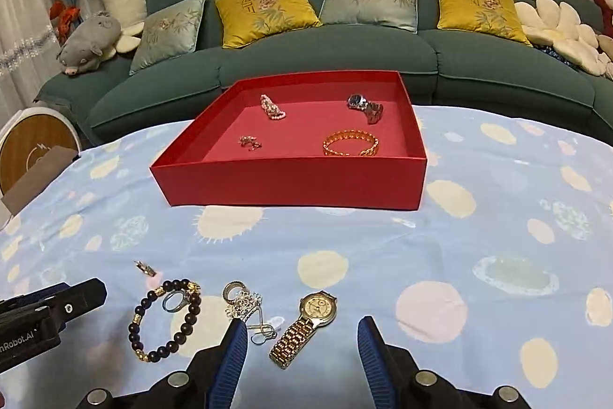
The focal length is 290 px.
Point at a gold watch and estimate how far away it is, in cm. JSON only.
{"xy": [306, 326], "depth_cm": 17.0}
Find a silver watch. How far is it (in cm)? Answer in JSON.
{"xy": [366, 107], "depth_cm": 34.9}
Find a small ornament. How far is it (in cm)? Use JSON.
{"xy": [250, 143], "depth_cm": 33.6}
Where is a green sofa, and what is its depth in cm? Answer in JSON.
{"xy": [394, 56], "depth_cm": 70.2}
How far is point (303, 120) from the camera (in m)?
0.358
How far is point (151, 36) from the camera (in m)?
1.018
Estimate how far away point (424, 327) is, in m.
0.160
